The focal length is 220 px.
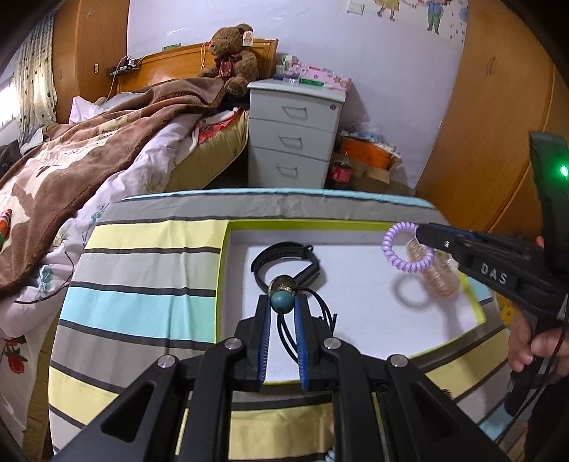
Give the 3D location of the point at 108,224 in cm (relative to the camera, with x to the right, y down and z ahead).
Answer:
(-24.4, -2.9, 23.8)

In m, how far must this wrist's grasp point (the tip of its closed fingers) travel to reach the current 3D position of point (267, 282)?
0.08

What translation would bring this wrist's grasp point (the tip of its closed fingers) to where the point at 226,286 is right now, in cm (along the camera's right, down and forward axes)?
(-4.8, 0.3, 5.8)

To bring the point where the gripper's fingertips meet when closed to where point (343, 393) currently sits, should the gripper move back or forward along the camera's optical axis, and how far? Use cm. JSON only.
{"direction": "back", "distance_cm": 8.0}

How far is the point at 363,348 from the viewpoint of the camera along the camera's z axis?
0.559 feet

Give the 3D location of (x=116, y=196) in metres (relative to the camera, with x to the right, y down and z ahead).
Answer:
(-0.359, -0.105, 0.367)

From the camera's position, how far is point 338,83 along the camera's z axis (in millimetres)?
859

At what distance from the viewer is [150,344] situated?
0.15 meters

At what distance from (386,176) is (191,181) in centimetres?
95.6

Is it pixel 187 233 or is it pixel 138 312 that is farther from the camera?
pixel 187 233

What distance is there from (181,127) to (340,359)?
2.564ft

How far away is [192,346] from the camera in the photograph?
0.517 ft

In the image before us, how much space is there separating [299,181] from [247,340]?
1008 mm

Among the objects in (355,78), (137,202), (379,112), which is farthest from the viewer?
(379,112)

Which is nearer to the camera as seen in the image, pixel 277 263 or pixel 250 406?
pixel 250 406

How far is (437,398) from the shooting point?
4.1cm

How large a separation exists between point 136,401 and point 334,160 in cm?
115.4

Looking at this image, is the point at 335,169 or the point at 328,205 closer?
the point at 328,205

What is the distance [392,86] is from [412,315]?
51.42 inches

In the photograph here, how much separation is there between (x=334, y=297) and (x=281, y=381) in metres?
0.10

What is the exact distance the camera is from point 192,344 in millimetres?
159

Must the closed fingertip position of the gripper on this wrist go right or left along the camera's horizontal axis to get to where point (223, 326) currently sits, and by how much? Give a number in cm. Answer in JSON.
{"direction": "left", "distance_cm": 4.6}

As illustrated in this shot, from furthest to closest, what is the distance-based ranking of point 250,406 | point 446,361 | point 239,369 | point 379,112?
1. point 379,112
2. point 446,361
3. point 250,406
4. point 239,369

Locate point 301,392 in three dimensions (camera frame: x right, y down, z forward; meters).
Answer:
(0.016, 0.117, 0.143)

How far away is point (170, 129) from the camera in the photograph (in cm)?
56.0

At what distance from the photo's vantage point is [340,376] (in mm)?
58

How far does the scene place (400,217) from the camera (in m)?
0.31
